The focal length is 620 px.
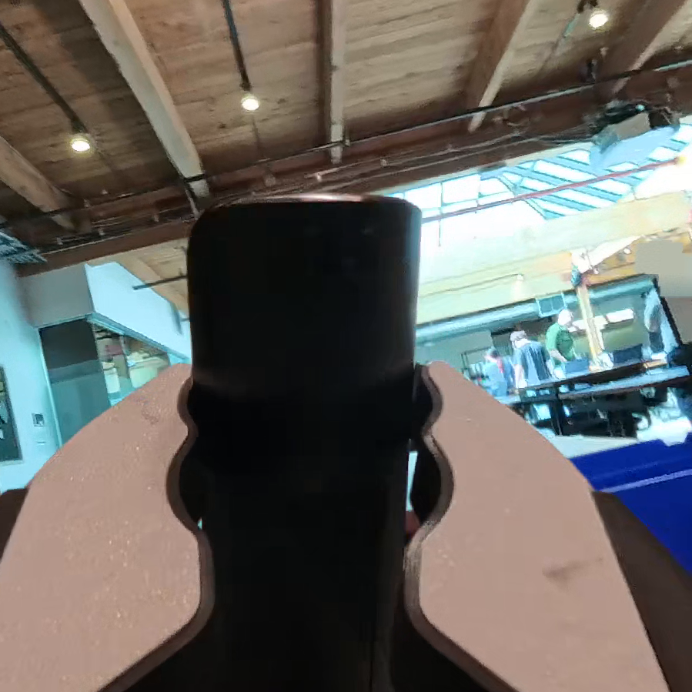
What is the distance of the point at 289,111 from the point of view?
5.122 m

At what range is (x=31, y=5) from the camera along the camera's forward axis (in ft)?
11.429

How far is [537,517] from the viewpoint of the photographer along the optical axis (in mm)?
87

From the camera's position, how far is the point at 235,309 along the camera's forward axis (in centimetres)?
11.0

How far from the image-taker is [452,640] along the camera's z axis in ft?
0.223

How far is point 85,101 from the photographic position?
14.440 ft

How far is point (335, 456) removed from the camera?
11.5 cm

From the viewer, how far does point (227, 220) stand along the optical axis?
0.353 ft

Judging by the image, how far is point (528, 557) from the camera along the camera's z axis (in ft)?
0.262
